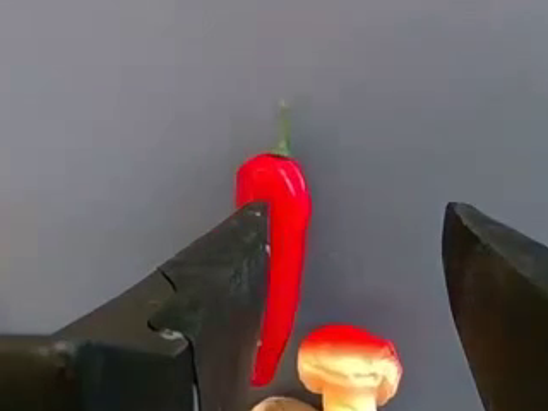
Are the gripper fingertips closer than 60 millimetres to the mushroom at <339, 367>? Yes.
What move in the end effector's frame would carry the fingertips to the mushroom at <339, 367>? 2 millimetres right, 40 millimetres down and 6 millimetres forward.
